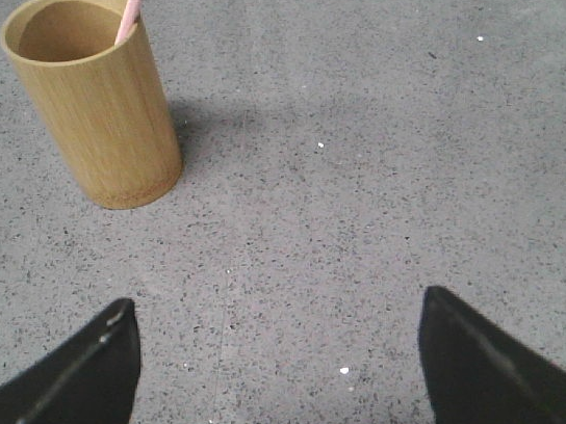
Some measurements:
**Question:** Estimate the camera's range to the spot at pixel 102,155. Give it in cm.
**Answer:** 32.1 cm, roughly.

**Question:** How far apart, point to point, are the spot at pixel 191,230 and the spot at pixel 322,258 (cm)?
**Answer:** That's roughly 9.3 cm.

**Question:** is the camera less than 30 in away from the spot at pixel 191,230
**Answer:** yes

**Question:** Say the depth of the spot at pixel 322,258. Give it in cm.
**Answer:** Approximately 34.2 cm.

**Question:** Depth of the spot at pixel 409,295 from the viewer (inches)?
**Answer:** 12.8 in from the camera.

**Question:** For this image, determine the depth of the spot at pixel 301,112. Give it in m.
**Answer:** Close to 0.429 m.

